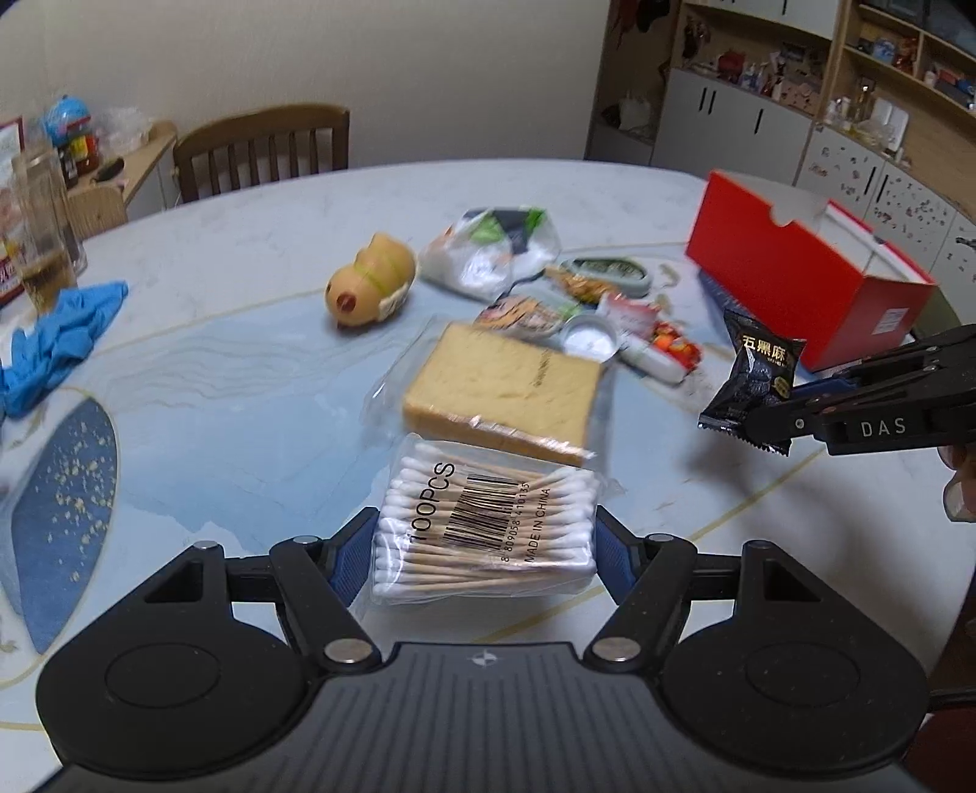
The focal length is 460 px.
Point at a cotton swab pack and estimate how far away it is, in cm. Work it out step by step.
Position in the image: (469, 518)
Edges: (379, 517), (591, 534)
Size in the image = √((591 − 379)² + (534 − 517)²) = 213 px
True size ≈ 6.6 cm
Distance = focal length × true size ÷ size in the image = 460 × 6.6 ÷ 213 = 14.3 cm
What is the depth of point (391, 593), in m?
0.125
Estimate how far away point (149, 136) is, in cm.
72.5
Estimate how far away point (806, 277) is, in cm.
31.8
